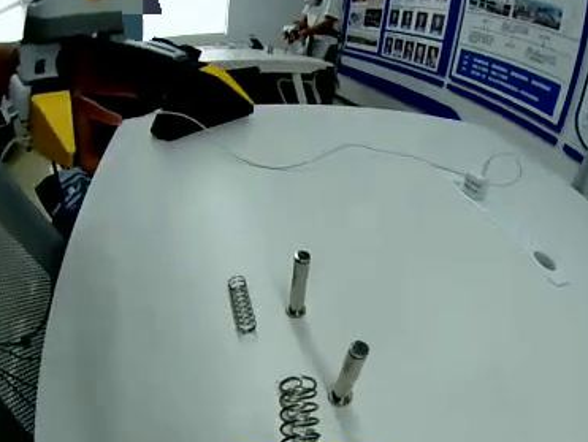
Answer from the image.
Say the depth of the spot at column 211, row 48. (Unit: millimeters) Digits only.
3273
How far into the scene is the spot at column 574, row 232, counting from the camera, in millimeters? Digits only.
494
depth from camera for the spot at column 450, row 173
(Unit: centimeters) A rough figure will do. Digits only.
59
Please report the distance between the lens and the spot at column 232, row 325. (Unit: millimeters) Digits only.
251
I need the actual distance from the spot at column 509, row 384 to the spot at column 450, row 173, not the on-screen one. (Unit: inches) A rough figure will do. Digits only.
18
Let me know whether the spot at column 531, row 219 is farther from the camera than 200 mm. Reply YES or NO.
YES.
